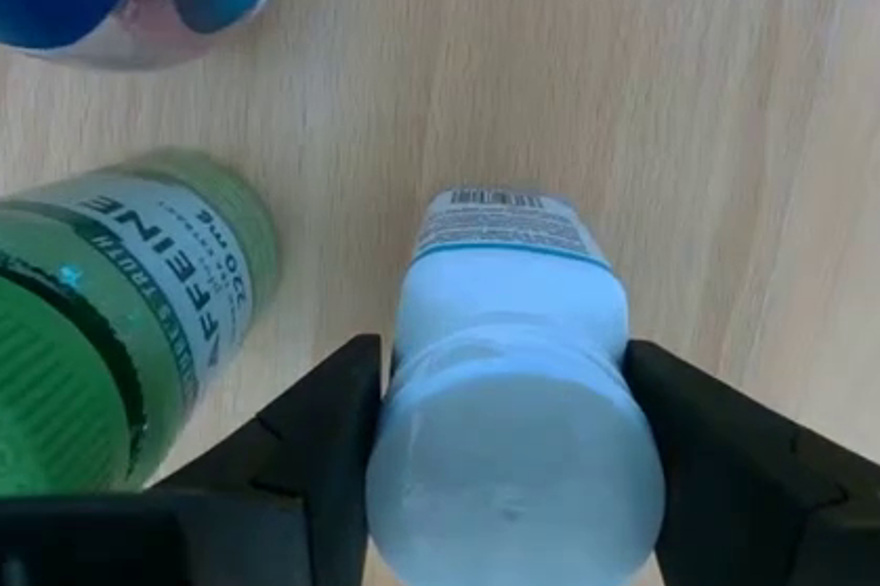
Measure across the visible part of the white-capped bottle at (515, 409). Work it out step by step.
Physical span ~ 3.4 cm
Edge pixels: (390, 386), (650, 435)
Apparent span = sqrt((650 - 390)**2 + (435 - 386)**2) = 265 px
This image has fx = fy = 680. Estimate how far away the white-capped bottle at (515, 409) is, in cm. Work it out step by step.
Distance = focal length * physical span / apparent span = 680 * 3.4 / 265 = 8.7 cm
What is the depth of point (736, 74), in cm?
15.6
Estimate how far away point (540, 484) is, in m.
0.087
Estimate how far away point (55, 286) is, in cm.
8.6
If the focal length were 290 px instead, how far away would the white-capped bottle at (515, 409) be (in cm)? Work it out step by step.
Distance = focal length * physical span / apparent span = 290 * 3.4 / 265 = 3.7 cm
